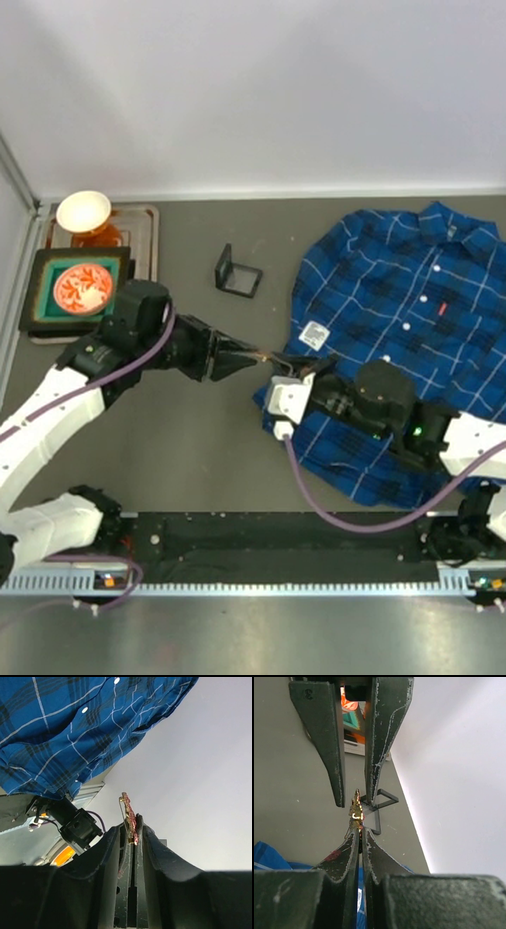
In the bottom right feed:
Along the gripper's axis, how far is the brooch near (356, 811) ahead of the jaws? -> Around 8 mm.
how much do we shift the wrist sideways to center the fingers on the brooch near (356, 811) -> 3 mm left.
